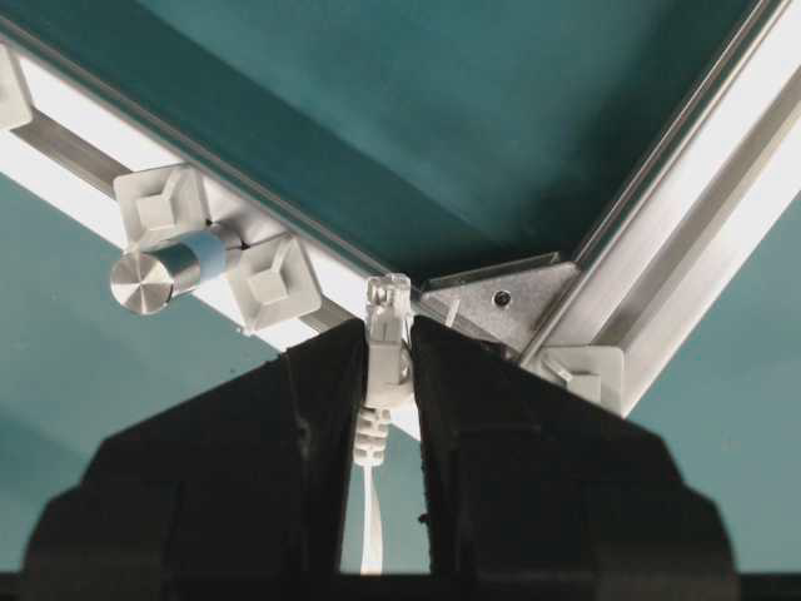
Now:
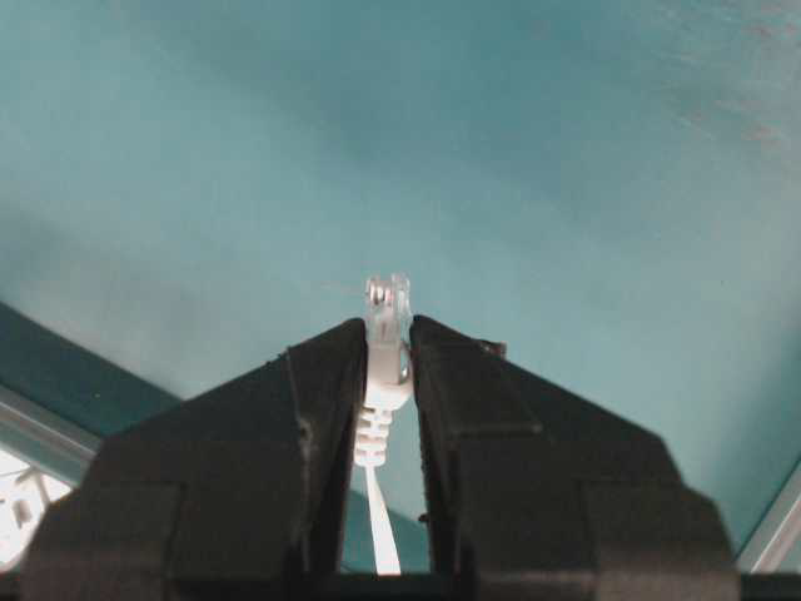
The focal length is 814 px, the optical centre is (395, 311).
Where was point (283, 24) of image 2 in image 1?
out of view
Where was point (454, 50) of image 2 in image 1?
out of view
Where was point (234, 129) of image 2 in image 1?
out of view
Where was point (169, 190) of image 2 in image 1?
out of view
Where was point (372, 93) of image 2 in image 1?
out of view
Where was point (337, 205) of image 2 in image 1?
out of view
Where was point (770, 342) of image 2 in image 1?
out of view
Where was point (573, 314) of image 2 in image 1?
out of view
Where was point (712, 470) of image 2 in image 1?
[611, 75]
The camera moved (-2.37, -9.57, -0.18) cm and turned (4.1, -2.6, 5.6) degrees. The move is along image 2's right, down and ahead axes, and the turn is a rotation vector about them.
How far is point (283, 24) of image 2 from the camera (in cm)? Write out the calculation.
Same point in image 1: out of view, so can't triangulate
Depth by eye ≈ 21.6 cm
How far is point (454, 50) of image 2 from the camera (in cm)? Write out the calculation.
Same point in image 1: out of view, so can't triangulate
Depth by eye ≈ 21.4 cm
